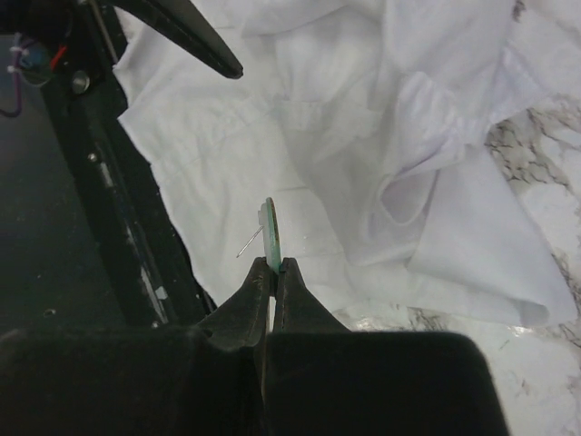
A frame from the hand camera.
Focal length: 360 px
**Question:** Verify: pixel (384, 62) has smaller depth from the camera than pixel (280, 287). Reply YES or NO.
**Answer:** NO

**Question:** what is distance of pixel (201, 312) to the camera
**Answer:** Maybe 17.1 inches.

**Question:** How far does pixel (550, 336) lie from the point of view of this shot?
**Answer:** The camera is 12.2 inches from pixel (550, 336).

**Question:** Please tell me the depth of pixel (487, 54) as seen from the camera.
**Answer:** 10.3 inches or so.

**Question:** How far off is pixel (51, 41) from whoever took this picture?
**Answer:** Roughly 18.6 inches.

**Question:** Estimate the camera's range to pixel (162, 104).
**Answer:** Its depth is about 17.0 inches.

